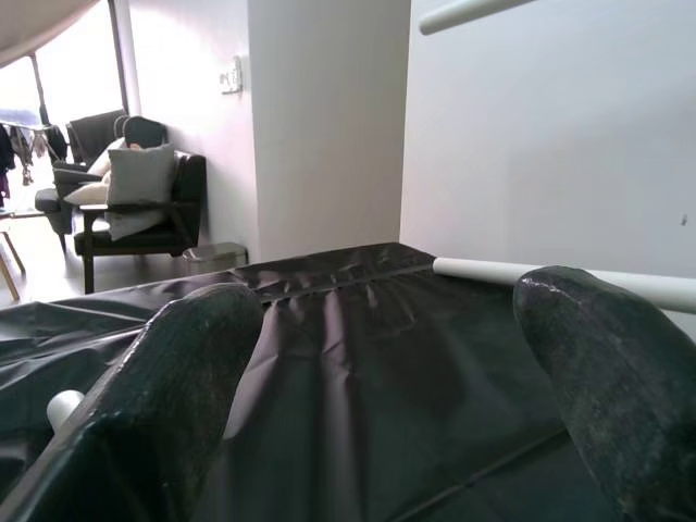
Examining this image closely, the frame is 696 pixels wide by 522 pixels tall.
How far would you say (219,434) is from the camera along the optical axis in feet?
0.255

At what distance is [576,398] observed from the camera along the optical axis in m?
0.077

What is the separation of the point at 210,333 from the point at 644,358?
0.223 ft

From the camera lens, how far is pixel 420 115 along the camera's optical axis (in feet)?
2.708

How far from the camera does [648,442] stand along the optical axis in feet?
0.200

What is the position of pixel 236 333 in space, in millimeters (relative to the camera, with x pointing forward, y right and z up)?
(87, -22, -16)

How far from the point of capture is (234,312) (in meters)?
0.088

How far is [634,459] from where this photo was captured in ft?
0.208

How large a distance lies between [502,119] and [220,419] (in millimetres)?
681

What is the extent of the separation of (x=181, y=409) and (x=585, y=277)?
0.076m

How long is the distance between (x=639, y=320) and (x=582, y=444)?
0.97 inches

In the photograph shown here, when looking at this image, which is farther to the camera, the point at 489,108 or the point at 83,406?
the point at 489,108

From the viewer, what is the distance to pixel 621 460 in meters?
0.066

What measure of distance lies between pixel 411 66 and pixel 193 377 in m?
0.860

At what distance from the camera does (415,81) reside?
2.699 feet

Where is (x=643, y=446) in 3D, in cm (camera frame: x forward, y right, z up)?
(6.2, 4.2, -2.7)

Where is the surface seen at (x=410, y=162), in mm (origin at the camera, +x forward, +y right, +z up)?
(861, 126, 178)

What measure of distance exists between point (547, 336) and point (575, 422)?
16 millimetres

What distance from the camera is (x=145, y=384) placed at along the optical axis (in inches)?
2.41
